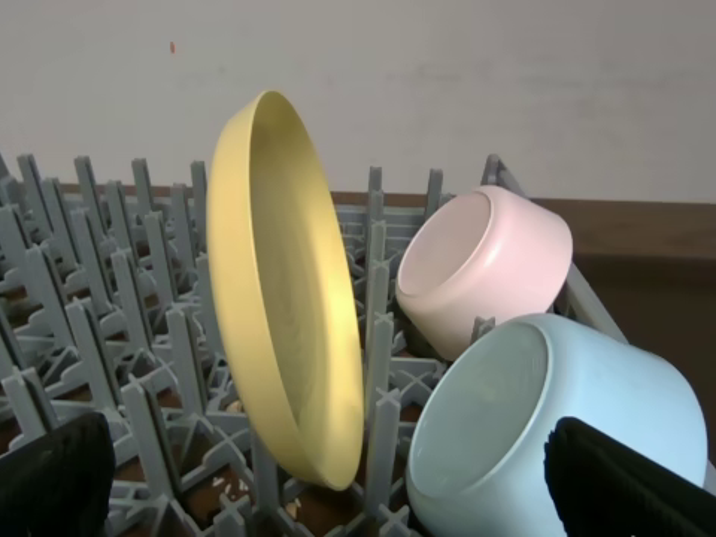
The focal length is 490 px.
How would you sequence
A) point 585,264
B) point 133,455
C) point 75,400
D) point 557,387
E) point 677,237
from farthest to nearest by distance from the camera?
point 677,237
point 585,264
point 75,400
point 133,455
point 557,387

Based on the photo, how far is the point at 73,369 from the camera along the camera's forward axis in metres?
0.300

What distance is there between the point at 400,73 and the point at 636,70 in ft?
0.847

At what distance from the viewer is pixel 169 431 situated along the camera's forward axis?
0.268 meters

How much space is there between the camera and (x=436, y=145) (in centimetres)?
58.7

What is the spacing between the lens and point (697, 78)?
21.62 inches

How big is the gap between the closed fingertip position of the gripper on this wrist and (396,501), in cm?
18.3

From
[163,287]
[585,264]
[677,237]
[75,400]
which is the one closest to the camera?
[75,400]

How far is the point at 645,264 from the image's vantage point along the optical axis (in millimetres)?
489

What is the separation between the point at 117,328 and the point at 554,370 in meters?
0.289

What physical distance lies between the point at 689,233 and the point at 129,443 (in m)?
0.591

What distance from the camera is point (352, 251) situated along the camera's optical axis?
442 mm

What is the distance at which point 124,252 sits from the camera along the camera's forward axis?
29.7cm

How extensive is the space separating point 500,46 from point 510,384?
1.501 feet

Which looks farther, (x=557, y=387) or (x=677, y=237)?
(x=677, y=237)

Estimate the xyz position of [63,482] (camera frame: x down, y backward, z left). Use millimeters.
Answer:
(35, -76, 48)

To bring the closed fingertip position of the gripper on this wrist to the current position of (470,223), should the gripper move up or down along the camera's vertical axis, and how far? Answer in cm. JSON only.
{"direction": "up", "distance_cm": 6.1}

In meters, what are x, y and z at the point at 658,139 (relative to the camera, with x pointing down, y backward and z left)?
(-0.152, -0.584, -0.352)

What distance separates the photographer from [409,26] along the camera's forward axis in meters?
0.520

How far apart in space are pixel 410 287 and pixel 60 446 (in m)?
0.241

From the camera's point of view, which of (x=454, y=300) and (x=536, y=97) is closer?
(x=454, y=300)

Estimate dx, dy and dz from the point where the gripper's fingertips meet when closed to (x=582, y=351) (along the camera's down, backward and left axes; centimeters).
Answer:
(-0.5, -7.8, -8.4)

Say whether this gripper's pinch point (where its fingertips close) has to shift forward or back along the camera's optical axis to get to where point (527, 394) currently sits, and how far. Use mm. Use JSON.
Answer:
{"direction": "forward", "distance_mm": 80}

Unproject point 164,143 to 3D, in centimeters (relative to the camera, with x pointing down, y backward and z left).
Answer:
(-15.3, -58.4, 23.9)

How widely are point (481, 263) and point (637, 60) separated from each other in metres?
0.419

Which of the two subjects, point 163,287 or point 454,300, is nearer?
point 454,300

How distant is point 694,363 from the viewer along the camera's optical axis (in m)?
0.365
